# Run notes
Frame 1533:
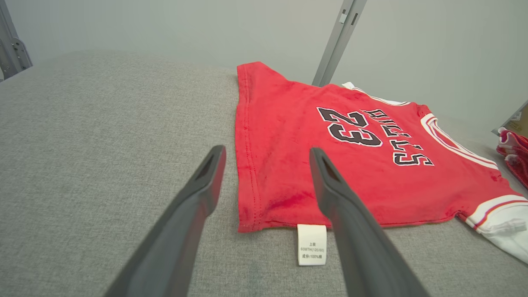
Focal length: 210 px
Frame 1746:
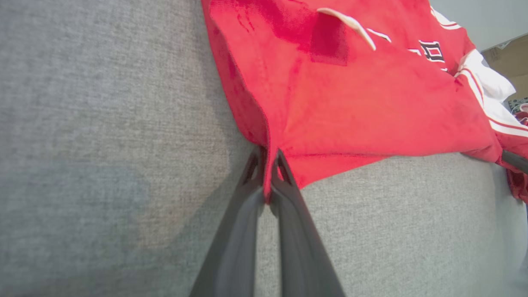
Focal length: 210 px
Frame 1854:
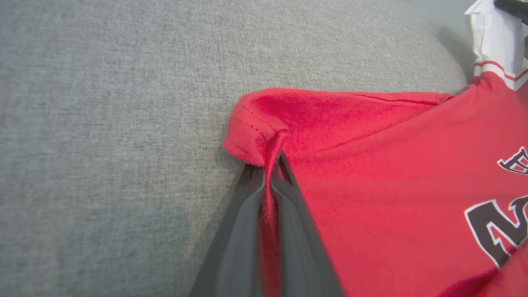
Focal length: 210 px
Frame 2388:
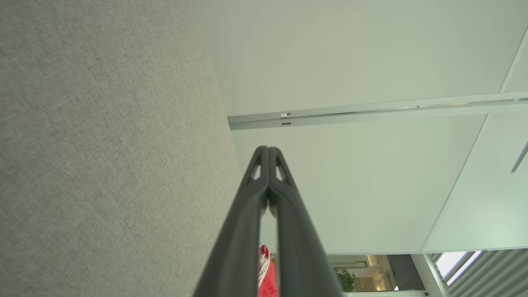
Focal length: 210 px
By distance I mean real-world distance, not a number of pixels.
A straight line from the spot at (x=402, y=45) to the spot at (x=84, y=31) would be 0.780 meters long.
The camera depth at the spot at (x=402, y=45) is 0.634 meters.
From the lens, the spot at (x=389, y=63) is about 0.664 meters away.
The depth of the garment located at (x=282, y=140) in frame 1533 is 0.246 meters.
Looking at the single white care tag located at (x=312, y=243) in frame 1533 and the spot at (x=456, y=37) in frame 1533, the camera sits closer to the single white care tag located at (x=312, y=243) in frame 1533.
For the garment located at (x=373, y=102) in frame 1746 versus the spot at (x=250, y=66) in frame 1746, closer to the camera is the spot at (x=250, y=66) in frame 1746.
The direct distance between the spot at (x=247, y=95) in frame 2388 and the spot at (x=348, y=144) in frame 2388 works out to 0.439 meters.
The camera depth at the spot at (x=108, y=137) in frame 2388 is 0.153 meters.
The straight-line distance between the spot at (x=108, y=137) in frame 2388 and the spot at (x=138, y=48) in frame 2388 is 0.089 meters.
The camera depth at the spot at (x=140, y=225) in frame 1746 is 0.077 meters.
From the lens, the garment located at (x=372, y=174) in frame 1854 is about 0.115 meters away.
